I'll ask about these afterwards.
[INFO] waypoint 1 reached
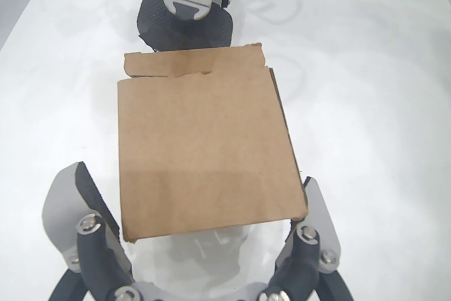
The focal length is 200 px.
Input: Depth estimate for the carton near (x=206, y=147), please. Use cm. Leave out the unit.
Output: 9.5
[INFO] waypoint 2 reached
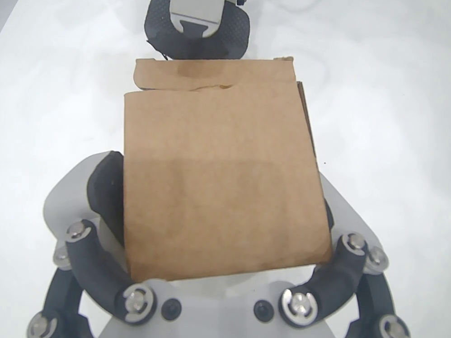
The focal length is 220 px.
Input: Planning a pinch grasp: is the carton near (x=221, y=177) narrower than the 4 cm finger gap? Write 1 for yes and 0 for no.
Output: 0
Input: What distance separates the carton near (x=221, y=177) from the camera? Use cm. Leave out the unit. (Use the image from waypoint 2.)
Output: 8.9
